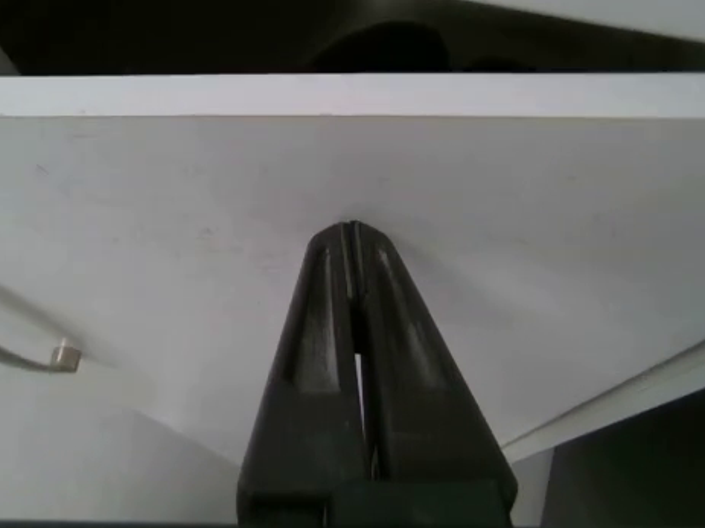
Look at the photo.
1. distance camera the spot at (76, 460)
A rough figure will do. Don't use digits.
eight hundred eighty-two millimetres
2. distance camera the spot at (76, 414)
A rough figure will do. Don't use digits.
nine hundred eighteen millimetres
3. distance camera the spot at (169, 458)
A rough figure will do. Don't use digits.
eight hundred seventy-six millimetres
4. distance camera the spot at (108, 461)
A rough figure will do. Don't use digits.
eight hundred seventy-nine millimetres
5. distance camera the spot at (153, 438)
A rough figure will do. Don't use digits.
eight hundred eighty-nine millimetres
